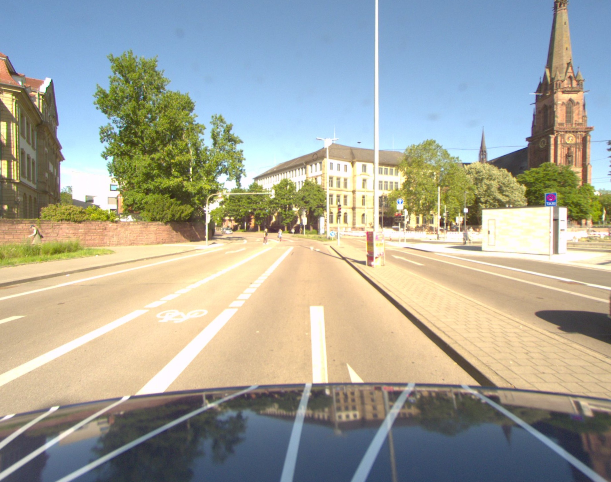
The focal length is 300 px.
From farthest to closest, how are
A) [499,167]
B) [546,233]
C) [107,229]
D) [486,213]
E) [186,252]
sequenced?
[499,167]
[107,229]
[186,252]
[486,213]
[546,233]

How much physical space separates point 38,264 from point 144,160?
2624 cm

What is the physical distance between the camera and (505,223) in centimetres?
1876

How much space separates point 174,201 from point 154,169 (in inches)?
159

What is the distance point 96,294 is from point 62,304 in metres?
1.15

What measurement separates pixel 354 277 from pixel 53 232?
2428cm

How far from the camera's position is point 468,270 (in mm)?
12021

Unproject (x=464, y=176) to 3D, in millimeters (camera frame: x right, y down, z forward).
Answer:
(34627, -13965, 64949)

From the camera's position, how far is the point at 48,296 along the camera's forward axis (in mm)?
8359

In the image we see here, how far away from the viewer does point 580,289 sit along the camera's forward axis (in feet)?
28.5

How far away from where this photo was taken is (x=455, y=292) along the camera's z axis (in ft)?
25.2

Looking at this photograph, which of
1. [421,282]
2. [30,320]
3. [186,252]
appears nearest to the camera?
[30,320]

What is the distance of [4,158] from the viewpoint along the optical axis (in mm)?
29599

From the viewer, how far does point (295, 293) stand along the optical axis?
803cm

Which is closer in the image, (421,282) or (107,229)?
(421,282)

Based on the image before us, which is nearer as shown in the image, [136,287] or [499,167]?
[136,287]

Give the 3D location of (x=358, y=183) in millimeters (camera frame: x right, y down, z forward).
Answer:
(14059, -15207, 79172)

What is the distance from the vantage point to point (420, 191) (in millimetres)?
60184

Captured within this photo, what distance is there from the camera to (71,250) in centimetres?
1786

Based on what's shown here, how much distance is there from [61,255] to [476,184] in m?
72.3

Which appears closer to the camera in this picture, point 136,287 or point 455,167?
point 136,287

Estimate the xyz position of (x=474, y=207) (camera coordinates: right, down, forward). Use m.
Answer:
(40.47, -8.12, 71.58)

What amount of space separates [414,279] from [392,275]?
2.63 feet
